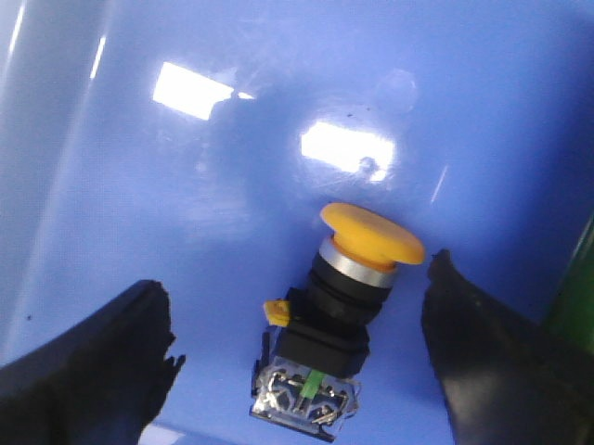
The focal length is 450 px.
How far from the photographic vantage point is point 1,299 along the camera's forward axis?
0.169m

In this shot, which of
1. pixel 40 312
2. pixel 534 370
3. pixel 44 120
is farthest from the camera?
pixel 40 312

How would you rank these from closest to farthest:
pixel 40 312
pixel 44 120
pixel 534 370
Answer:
pixel 534 370 → pixel 44 120 → pixel 40 312

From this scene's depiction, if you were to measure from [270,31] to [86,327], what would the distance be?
0.379 feet

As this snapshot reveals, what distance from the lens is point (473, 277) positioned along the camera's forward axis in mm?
178

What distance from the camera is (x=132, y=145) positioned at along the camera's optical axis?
166 millimetres

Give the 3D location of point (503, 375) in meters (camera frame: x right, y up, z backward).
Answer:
(0.038, -0.032, -0.084)

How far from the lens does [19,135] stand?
0.150m

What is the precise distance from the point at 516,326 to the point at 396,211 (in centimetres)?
9.0

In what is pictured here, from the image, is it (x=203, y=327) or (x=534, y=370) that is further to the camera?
(x=203, y=327)

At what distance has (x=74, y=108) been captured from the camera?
0.530ft

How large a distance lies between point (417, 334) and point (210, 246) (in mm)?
89

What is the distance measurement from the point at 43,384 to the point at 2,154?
0.353 feet

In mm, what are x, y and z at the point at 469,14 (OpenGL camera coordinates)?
(61, 66, -162)

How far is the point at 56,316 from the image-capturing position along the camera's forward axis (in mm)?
177

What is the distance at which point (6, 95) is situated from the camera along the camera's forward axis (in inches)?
5.59

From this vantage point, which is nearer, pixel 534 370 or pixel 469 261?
pixel 534 370

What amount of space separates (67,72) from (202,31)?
0.157 ft

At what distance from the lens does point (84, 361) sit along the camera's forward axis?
0.257 ft

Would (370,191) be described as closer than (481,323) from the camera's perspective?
No

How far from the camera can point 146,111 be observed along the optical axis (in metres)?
0.164

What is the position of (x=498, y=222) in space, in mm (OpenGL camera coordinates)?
(77, -8, -174)

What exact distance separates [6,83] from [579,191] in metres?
0.200
